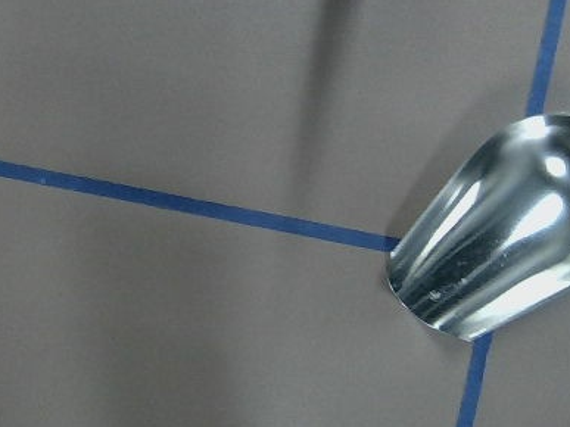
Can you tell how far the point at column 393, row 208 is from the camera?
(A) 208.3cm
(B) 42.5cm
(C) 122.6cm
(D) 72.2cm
B

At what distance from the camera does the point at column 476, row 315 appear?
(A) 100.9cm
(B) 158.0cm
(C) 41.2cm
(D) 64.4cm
C

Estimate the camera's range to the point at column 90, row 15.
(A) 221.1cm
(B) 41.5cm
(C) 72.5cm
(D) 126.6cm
B

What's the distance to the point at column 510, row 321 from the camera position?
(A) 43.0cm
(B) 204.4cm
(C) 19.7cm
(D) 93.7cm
A

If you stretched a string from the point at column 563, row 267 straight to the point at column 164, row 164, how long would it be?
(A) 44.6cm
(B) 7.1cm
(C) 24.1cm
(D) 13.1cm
C

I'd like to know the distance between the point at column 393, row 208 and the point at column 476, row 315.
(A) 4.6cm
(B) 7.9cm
B

